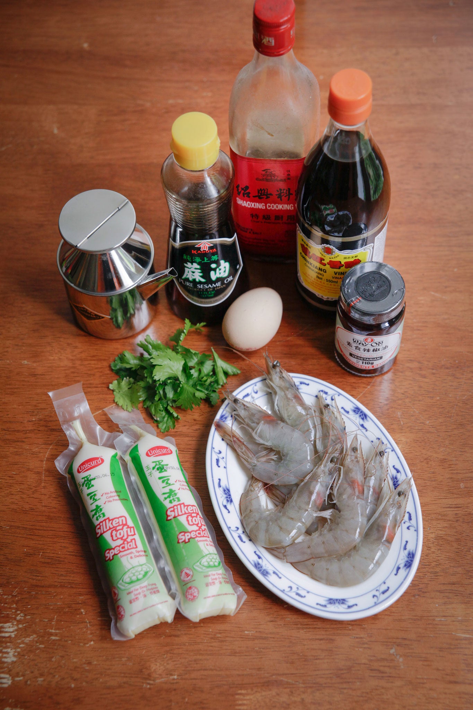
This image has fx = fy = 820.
Between the plastic vacuum-sealed wrapper at pixel 111,519 and the cilantro bunch at pixel 169,377, how far is it? A rough figure will do. Tell me briefly.
140 mm or so.
Along the viewing direction, how far away is the raw shrimp at pixel 342,518? A rough figure will do. Tell me briefly.
659 mm.
How much distance lies between the raw shrimp at pixel 342,518 and pixel 462,258, point to point? A rough figure will do. Tell me briefly.
Around 307 mm, point to point.
Camera-to-cilantro bunch at pixel 169,377 range? A rough figure will do. Tell me briefly.
722 mm from the camera.
Give me the range from the camera to the oval ceramic plate at pixel 284,572. A rough figure will do. Answer in a sentence.
It's 646 mm away.
Using depth, how far is the pile of raw shrimp at pixel 314,485 from the oval ceramic plate at pixel 284,572? A rough figure will do. Tell me briefly.
Just about 75 mm.
Estimate the distance between the camera and the plastic vacuum-sealed wrapper at pixel 111,519. A rough figure will do. Tell me briefly.
Around 644 mm.
From where the camera sits, does the pile of raw shrimp at pixel 314,485 lie nearer than pixel 433,177?
yes
